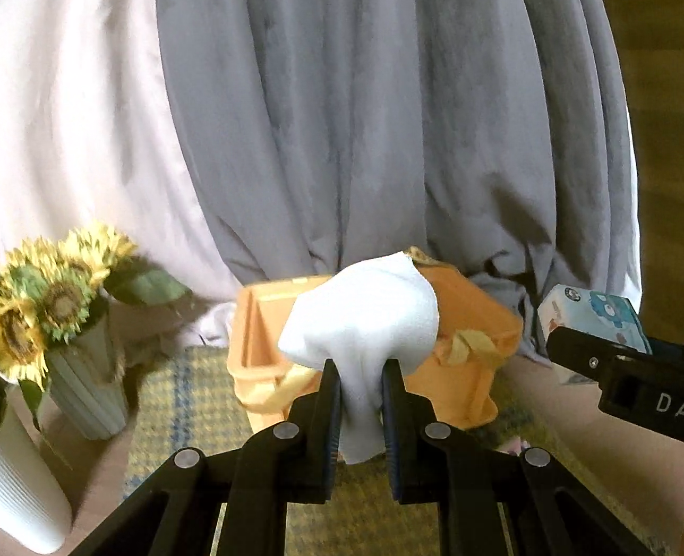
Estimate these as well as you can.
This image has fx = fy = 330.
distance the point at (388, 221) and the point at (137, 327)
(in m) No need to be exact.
~0.44 metres
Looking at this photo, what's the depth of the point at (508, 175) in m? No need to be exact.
~0.39 metres
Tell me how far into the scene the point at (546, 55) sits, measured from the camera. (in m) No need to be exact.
~0.31 metres
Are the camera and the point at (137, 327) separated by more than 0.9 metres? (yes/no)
No
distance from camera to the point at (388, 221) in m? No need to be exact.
~0.43 metres
